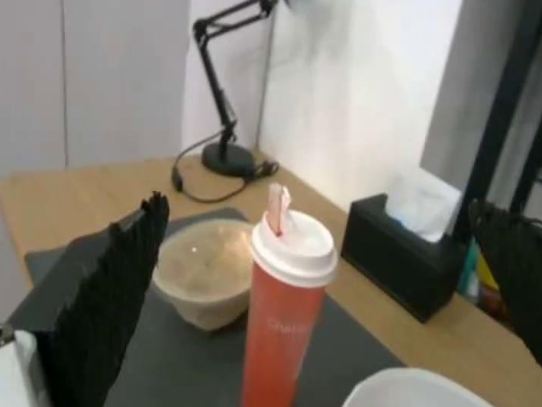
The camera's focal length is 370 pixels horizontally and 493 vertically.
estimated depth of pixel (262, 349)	37.6 centimeters
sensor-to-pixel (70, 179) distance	78.4 centimeters
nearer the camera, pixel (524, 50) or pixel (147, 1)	pixel (524, 50)
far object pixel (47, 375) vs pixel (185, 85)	pixel (185, 85)
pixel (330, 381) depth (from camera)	50.2 centimeters
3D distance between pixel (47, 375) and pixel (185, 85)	139.7 centimeters
